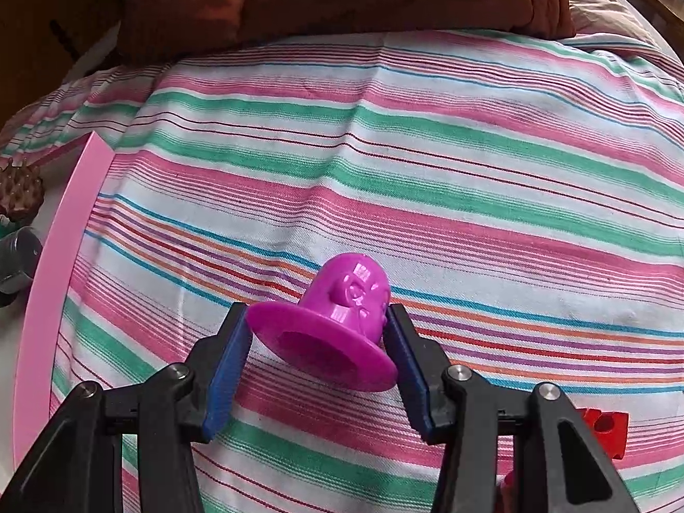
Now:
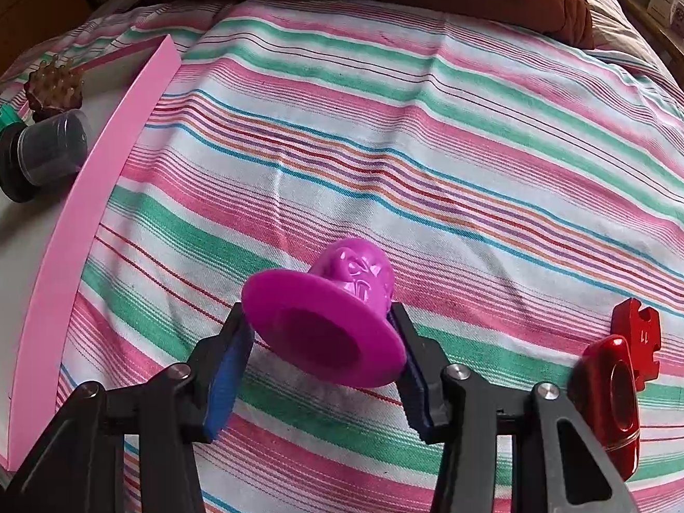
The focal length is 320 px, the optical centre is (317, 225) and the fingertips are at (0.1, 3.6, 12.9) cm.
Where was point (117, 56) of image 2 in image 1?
[61, 152]
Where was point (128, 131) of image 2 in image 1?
[68, 241]
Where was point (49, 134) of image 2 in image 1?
[5, 254]
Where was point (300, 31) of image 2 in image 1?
[221, 97]
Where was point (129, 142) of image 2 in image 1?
[72, 252]
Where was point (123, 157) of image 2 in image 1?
[68, 267]
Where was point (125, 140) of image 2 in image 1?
[66, 251]
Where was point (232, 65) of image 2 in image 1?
[150, 157]
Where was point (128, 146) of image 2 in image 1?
[71, 256]
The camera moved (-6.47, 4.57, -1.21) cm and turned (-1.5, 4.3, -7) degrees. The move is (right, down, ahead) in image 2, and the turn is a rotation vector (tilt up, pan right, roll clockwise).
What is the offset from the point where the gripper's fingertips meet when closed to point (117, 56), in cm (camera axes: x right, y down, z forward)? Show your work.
Match in image 1: (61, 152)
Lens distortion: too large to triangulate
Estimated depth ≈ 20.8 cm
Right of the camera ≈ -17.2 cm
Down from the camera ≈ -14.6 cm
From the fingertips = (right, down, depth) - fingertips = (-17.2, -14.6, 20.8) - (0.1, 3.6, 12.9) = (-17.3, -18.2, 7.9) cm
Between the fingers? no
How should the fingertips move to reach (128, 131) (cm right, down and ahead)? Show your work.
Match in image 1: (68, 241)
Lens distortion: too large to triangulate
Estimated depth ≈ 16.7 cm
Right of the camera ≈ -11.7 cm
Down from the camera ≈ -5.8 cm
From the fingertips = (right, down, depth) - fingertips = (-11.7, -5.8, 16.7) - (0.1, 3.6, 12.9) = (-11.8, -9.4, 3.8) cm
Between the fingers? no
